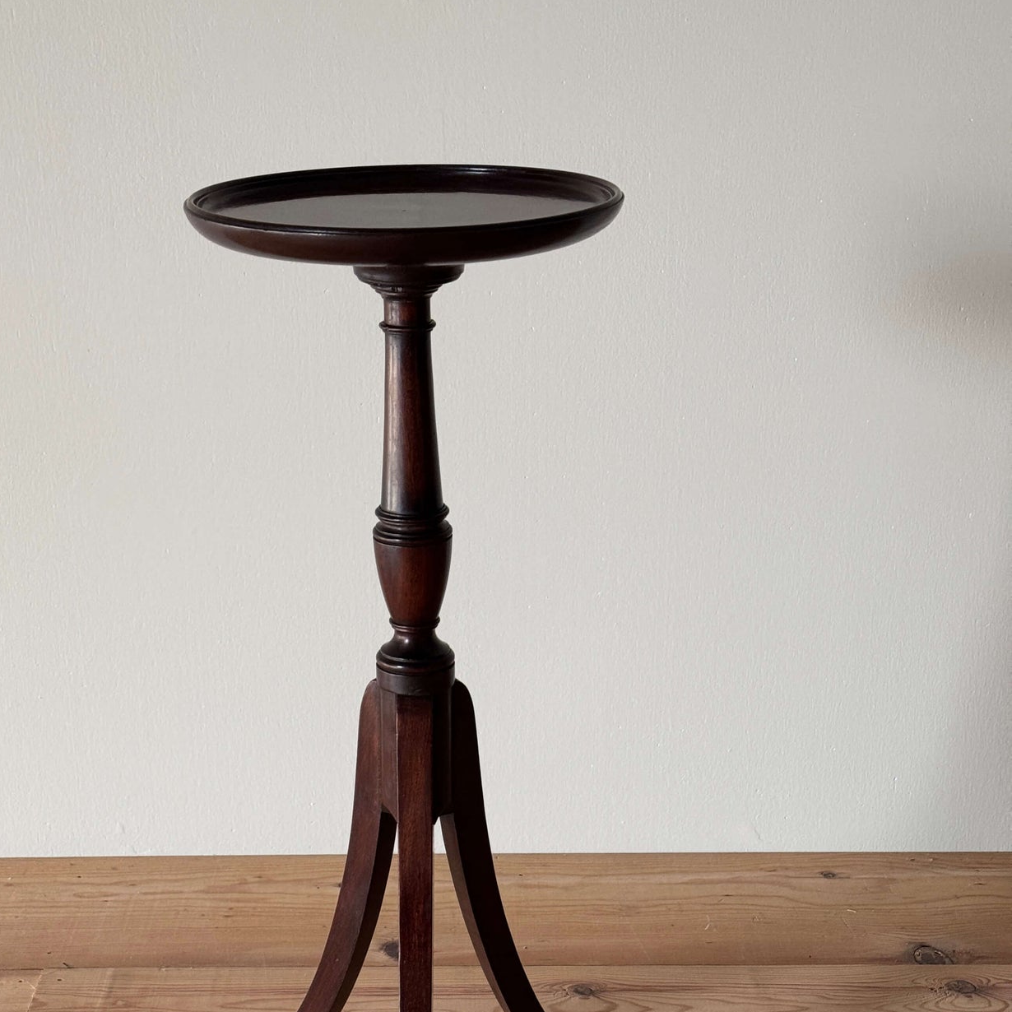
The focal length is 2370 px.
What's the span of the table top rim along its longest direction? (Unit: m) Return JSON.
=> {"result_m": 0.25}
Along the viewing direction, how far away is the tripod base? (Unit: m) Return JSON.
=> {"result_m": 1.36}
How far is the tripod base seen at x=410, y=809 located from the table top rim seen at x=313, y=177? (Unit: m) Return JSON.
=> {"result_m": 0.37}
